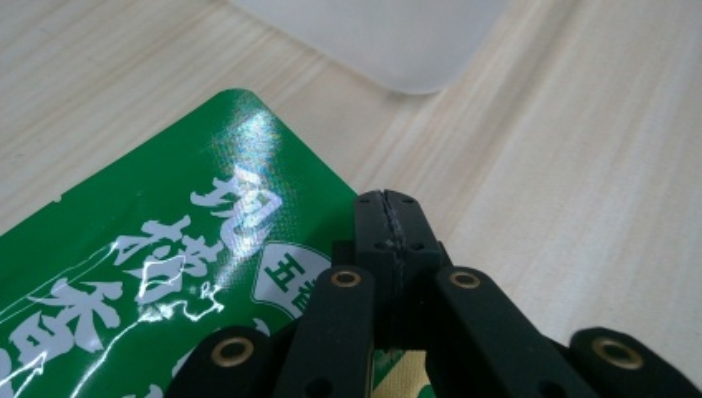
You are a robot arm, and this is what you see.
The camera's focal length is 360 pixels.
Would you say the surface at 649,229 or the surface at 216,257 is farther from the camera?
the surface at 649,229
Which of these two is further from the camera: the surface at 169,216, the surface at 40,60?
the surface at 40,60
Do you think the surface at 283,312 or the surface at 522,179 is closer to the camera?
the surface at 283,312
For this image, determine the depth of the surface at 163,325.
3.8 inches
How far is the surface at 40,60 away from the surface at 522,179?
7.3 inches
